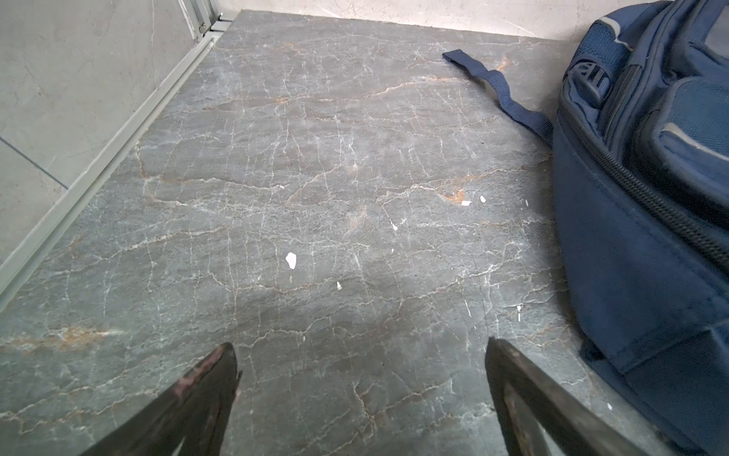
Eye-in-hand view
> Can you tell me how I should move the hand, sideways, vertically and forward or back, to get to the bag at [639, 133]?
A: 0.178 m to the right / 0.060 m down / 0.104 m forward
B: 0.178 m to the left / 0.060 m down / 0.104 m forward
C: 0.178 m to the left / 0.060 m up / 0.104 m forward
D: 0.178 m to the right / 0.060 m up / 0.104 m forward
D: 0.178 m to the right / 0.060 m up / 0.104 m forward
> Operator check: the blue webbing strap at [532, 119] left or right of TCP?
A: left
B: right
B: right
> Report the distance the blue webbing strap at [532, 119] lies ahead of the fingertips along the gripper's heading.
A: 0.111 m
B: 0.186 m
B: 0.186 m
